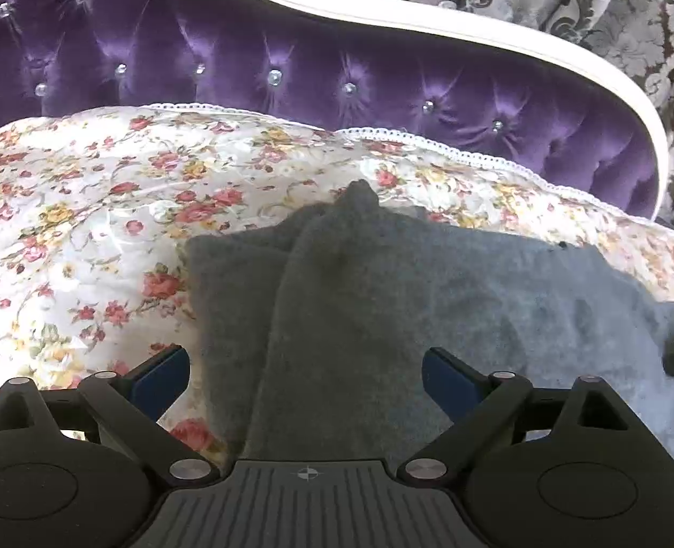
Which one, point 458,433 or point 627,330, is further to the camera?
point 627,330

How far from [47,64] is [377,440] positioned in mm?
495

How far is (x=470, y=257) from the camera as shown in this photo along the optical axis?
0.960 feet

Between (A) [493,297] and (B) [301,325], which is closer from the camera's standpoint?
(B) [301,325]

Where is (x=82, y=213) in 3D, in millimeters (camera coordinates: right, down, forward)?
(-178, -42, 236)

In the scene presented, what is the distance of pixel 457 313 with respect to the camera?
248 millimetres

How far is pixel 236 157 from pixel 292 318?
181 mm

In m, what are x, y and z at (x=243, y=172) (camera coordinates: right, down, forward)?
(-0.078, -0.085, 0.322)

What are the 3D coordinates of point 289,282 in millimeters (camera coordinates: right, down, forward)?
(-28, 5, 231)

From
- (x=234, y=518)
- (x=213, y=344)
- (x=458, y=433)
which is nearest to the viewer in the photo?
(x=234, y=518)

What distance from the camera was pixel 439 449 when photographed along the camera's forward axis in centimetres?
6.9

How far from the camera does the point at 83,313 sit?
0.613ft

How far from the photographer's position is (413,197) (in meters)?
0.35

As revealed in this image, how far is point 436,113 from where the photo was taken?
1.429 ft

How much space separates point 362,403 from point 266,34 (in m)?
0.40

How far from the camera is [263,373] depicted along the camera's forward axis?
0.18m

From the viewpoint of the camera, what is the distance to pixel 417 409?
0.19 metres

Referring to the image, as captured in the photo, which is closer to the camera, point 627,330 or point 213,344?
point 213,344

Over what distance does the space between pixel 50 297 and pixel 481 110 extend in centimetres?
46.7

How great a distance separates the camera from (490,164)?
458 mm

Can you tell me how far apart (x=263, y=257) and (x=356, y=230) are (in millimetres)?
67

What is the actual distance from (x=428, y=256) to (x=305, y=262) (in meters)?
0.09

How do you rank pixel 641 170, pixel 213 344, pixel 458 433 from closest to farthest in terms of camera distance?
pixel 458 433 < pixel 213 344 < pixel 641 170
